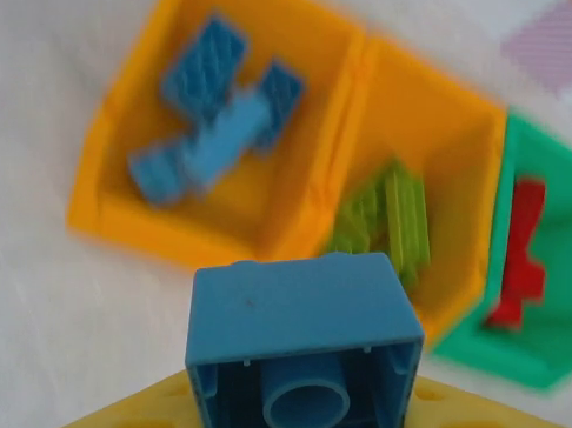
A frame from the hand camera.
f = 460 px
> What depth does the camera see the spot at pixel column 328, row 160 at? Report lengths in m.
~0.264 metres
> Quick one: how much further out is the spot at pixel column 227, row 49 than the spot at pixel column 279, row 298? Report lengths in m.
~0.215 metres
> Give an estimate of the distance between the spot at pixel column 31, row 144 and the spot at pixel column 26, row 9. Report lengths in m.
~0.091 metres
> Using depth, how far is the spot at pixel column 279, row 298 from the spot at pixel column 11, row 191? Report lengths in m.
~0.262 metres
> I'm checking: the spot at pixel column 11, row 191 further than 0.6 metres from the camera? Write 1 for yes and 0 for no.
0
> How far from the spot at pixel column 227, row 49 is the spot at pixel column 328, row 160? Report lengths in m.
~0.094 metres
